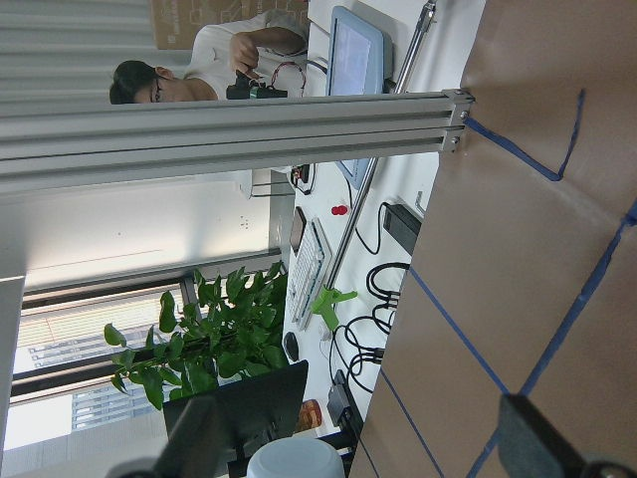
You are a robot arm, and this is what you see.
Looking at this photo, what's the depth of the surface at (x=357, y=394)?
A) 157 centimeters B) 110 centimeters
B

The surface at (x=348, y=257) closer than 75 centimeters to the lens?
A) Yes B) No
B

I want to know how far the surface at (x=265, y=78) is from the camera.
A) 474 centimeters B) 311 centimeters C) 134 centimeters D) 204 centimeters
C

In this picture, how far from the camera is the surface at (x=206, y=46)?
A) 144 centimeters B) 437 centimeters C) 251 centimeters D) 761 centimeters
A

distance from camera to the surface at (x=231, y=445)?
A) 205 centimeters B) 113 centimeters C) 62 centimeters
B

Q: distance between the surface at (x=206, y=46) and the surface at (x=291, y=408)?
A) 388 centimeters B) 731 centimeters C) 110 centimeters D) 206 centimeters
C

